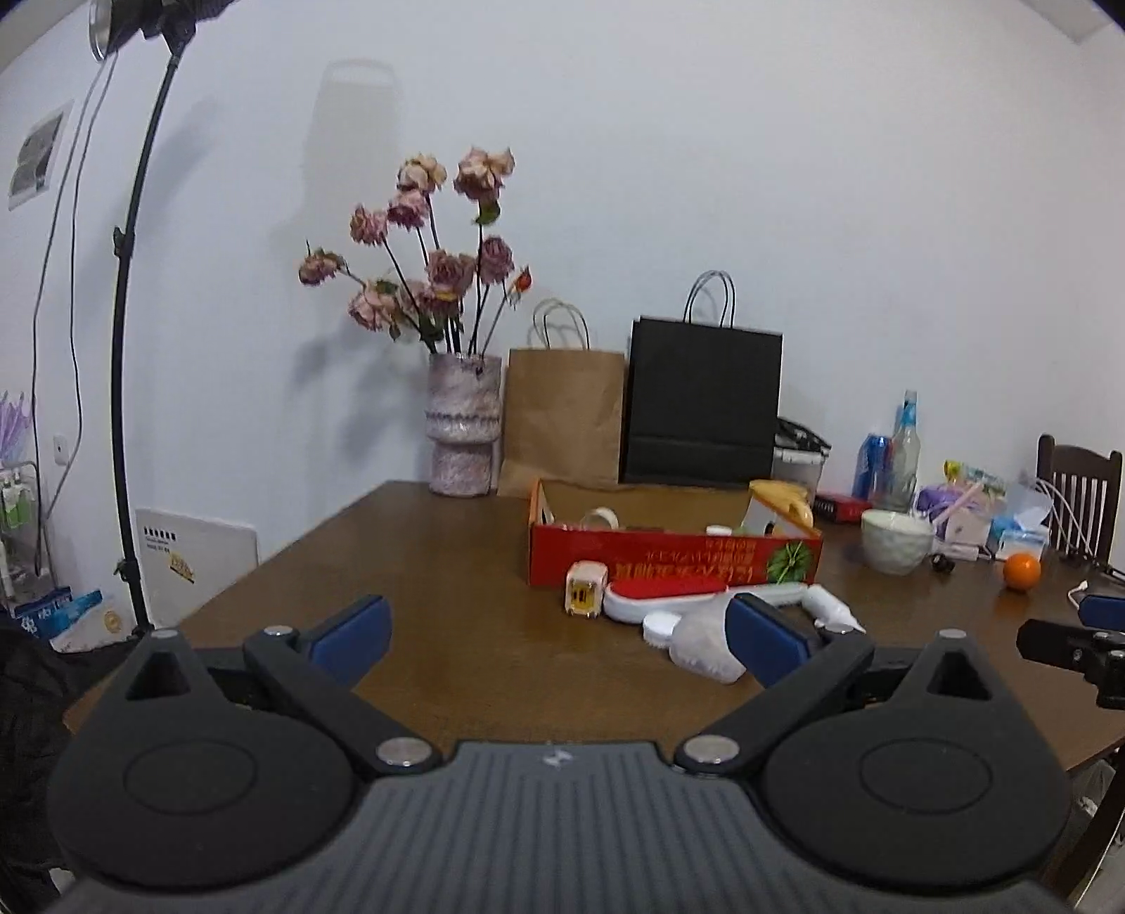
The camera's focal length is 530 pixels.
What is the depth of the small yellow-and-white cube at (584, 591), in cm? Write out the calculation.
Actual size ≈ 5.3 cm
Opposite edges: (581, 615), (588, 561)
Apparent size = √((588 - 581)² + (615 - 561)²) = 54 px
Depth = focal length · actual size / apparent size = 530 · 5.3 / 54 = 52.0 cm
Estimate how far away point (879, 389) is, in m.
0.94
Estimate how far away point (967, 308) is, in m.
0.89
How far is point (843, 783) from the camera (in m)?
0.05
